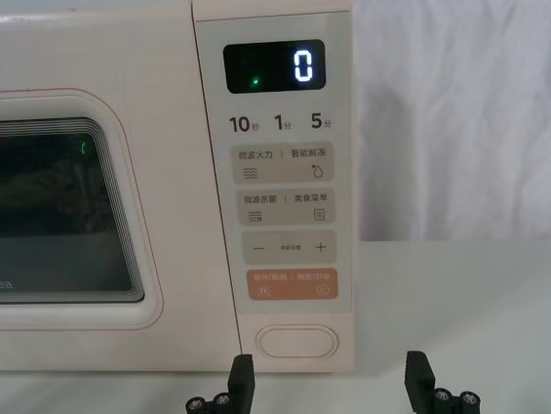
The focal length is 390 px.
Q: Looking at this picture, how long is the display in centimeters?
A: 5.2 centimetres
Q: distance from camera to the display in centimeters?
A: 20.0 centimetres
